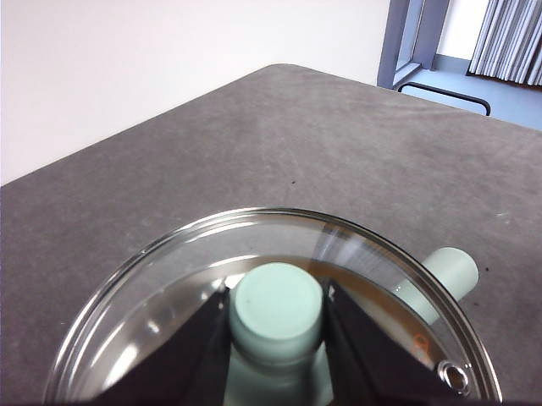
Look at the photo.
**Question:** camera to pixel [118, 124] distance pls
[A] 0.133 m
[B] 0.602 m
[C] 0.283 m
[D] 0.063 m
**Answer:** B

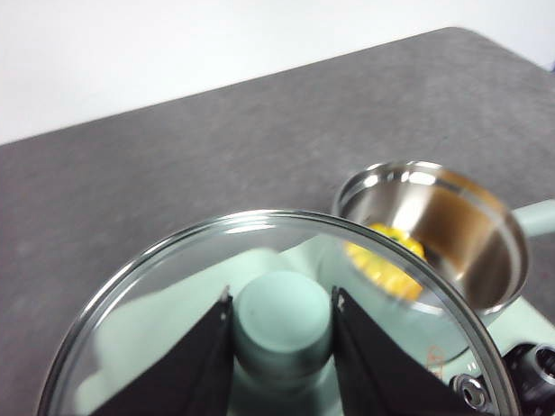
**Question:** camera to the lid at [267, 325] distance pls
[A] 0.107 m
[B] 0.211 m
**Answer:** A

